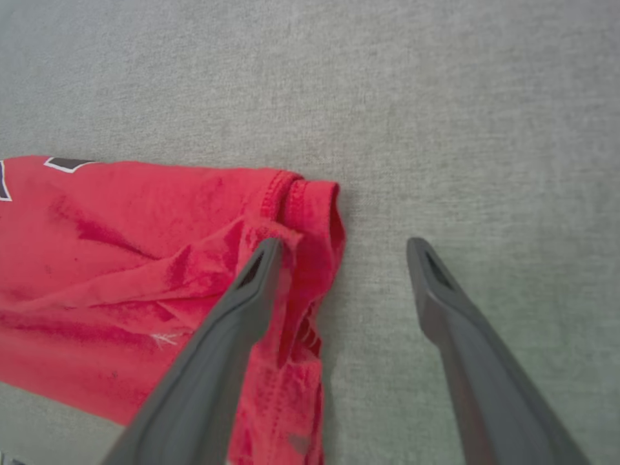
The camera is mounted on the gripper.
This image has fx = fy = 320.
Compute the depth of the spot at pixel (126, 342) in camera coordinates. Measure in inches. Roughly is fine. 6 inches
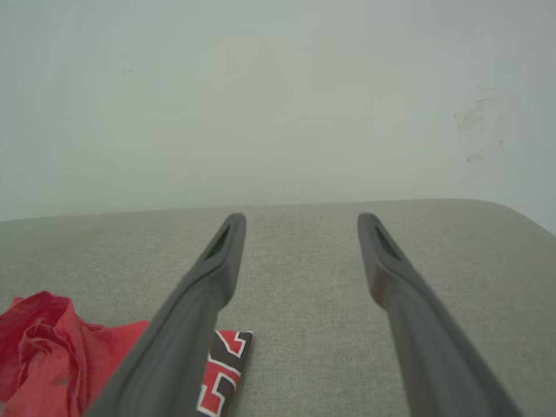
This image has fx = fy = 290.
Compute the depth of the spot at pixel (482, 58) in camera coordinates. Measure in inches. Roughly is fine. 20 inches
